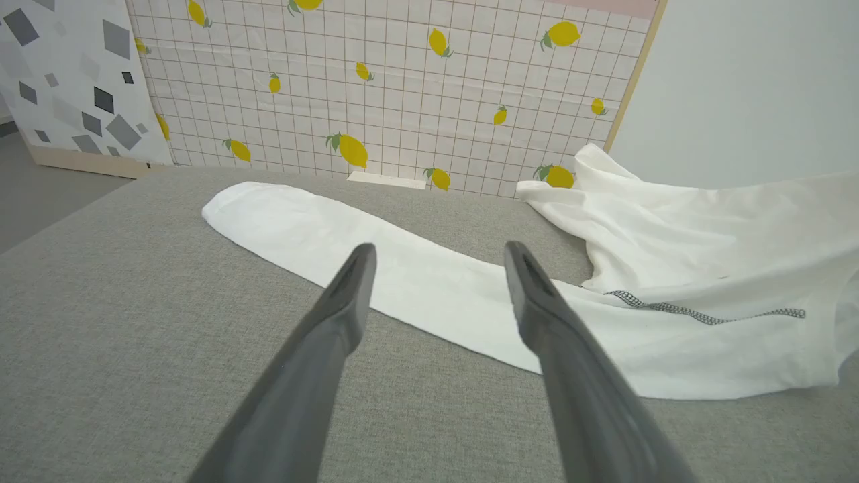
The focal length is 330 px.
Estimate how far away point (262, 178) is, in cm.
43.2
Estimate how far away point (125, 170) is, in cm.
104.5
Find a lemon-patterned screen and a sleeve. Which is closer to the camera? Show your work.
Lemon-patterned screen: pixel (402, 88), depth ≈ 84.0 cm
Sleeve: pixel (402, 269), depth ≈ 28.0 cm
Depths: 28.0 < 84.0
Closer: sleeve
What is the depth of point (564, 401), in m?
0.064
